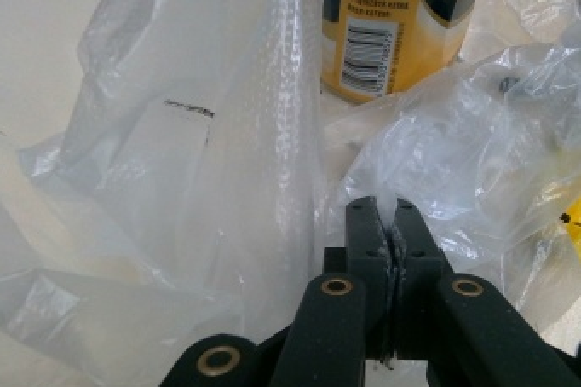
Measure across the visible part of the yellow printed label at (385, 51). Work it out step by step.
Physical size ≈ 4.2 cm
Edges: (322, 51), (457, 51)
Size in the image = 457 - 322 = 135 px
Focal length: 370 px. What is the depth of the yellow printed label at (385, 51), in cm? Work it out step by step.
Distance from the camera = focal length · physical size / size in the image = 370 · 4.2 / 135 = 11.5 cm
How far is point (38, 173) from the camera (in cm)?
13.4
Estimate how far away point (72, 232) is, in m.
0.12
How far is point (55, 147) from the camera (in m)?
0.14
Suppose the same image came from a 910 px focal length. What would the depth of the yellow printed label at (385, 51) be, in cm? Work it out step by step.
Distance from the camera = focal length · physical size / size in the image = 910 · 4.2 / 135 = 28.3 cm
